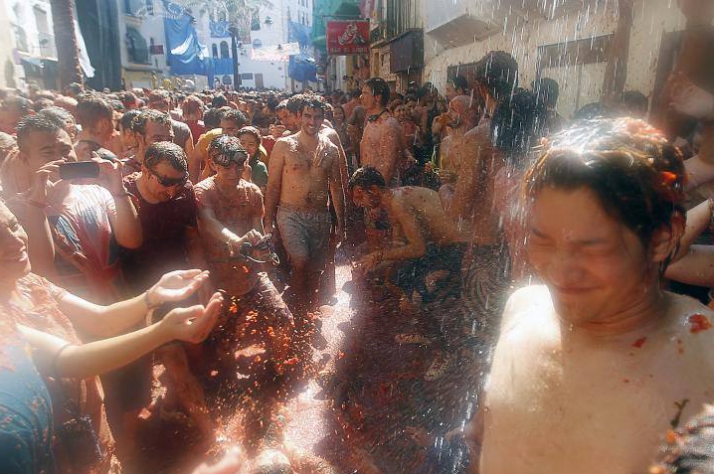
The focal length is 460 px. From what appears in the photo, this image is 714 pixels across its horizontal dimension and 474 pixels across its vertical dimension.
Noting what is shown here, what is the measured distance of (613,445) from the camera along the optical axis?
3.48ft

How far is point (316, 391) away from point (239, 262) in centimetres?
123

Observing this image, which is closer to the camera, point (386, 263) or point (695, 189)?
point (695, 189)

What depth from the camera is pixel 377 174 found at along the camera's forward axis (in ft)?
14.4

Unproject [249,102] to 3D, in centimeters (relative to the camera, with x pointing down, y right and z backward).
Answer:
(-399, -321, -1373)

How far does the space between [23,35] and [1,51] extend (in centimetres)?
976

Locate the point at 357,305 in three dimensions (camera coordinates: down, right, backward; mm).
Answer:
(757, 5, -5126)

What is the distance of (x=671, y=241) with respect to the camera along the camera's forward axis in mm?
1099

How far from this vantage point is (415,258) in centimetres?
440

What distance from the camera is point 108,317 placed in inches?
89.9

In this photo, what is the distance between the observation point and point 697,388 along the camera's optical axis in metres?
0.99

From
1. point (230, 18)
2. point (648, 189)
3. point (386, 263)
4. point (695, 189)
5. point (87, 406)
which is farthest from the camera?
point (230, 18)

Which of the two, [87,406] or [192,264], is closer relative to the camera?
[87,406]

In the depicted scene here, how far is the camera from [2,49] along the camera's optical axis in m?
13.8

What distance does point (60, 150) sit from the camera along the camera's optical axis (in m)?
3.21

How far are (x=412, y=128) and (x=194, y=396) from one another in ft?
21.5

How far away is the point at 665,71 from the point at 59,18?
1441 cm

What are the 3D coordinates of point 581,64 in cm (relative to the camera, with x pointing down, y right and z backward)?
(-256, 331, -683)

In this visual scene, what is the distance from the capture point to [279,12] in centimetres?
6299

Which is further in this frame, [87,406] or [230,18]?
[230,18]

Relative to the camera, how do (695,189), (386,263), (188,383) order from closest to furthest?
(695,189)
(188,383)
(386,263)

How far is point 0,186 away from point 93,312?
192 centimetres

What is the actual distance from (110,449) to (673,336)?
7.06 feet
